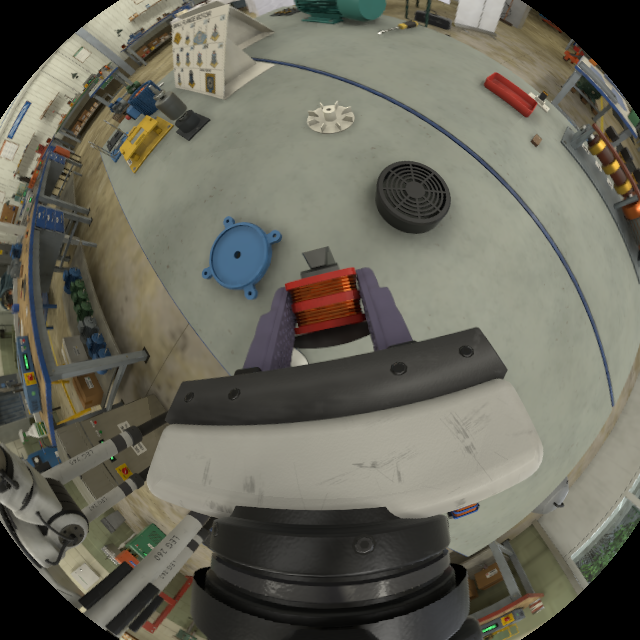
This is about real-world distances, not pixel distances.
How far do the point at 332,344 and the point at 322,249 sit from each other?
0.059 m

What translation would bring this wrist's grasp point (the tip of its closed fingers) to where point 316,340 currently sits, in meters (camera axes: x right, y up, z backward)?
(-0.006, -0.033, 0.011)

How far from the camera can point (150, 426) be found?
21.06 inches

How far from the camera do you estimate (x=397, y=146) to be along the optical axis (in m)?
0.317

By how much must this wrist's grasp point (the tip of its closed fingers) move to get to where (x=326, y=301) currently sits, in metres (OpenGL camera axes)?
(0.000, -0.010, 0.023)

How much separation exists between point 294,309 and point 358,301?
0.124 feet

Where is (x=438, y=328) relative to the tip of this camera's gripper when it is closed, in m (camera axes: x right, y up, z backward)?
(0.180, -0.033, -0.170)

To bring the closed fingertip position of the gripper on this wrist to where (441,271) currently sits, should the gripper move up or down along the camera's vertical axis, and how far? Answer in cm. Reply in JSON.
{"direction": "up", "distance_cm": 5.6}

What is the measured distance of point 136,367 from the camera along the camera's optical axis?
143.1 centimetres

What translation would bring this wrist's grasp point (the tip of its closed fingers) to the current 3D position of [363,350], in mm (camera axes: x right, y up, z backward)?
(63, -67, -191)

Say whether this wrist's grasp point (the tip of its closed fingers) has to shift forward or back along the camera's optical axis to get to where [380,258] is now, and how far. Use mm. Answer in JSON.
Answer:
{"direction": "forward", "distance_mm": 181}

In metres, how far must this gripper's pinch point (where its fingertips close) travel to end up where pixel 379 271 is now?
0.209

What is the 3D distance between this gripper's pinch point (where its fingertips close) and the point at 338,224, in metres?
0.233

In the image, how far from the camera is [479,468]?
3.0cm

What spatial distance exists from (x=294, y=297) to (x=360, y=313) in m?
0.040

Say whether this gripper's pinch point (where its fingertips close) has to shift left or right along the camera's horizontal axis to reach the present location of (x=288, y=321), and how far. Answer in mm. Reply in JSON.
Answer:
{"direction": "left", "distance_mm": 22}

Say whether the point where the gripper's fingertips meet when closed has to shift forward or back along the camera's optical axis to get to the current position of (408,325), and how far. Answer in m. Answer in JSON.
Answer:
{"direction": "forward", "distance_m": 0.178}

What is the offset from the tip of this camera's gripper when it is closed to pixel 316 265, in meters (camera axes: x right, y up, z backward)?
(-0.006, 0.014, 0.013)

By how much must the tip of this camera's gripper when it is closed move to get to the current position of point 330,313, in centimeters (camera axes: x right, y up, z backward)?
(0.2, -1.6, 2.2)

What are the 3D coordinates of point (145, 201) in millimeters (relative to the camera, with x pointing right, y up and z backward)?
(-460, 312, -417)
